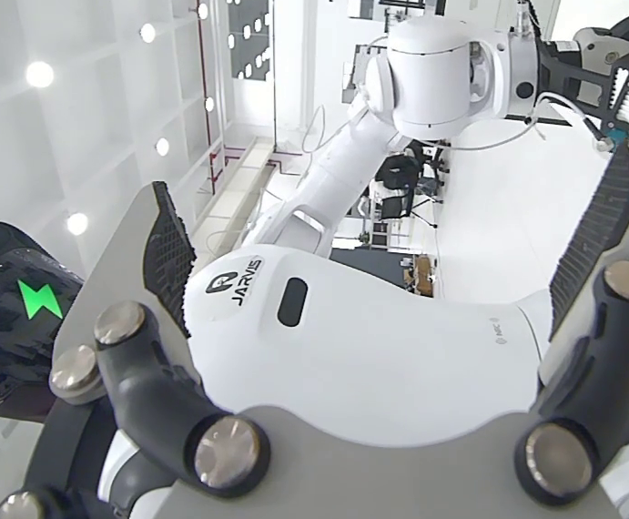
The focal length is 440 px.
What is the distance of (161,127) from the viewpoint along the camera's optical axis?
5.800 meters

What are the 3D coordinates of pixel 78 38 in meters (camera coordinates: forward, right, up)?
(4.377, -2.378, 2.168)

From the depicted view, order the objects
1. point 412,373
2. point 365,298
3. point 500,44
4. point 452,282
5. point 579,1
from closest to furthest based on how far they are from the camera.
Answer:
point 500,44
point 412,373
point 365,298
point 579,1
point 452,282

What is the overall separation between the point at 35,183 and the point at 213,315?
467.1 cm

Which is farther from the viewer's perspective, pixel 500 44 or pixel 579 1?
pixel 579 1

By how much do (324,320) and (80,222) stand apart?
201.43 inches

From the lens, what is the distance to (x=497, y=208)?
3386mm

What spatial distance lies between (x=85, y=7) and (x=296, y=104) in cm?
300.7

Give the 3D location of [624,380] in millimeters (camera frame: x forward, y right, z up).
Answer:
(61, 44, -19)

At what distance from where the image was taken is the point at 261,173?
273.23 inches

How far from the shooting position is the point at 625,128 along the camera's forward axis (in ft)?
0.842

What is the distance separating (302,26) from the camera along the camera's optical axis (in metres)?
5.972

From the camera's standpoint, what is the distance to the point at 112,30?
473.5 centimetres

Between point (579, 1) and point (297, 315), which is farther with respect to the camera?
point (579, 1)

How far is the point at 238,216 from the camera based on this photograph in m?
6.929

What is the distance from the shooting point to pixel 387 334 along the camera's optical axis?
47.3 cm

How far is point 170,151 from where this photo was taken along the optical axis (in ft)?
20.240

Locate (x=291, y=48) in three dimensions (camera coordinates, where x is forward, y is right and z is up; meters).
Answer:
(6.189, -0.469, 3.072)

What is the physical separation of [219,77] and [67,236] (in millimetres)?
3093

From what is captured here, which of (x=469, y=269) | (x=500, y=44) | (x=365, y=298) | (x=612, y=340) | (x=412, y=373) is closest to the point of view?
(x=612, y=340)

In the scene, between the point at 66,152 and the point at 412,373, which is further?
the point at 66,152

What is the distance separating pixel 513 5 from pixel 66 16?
4.685m

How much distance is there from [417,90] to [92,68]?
5.252m
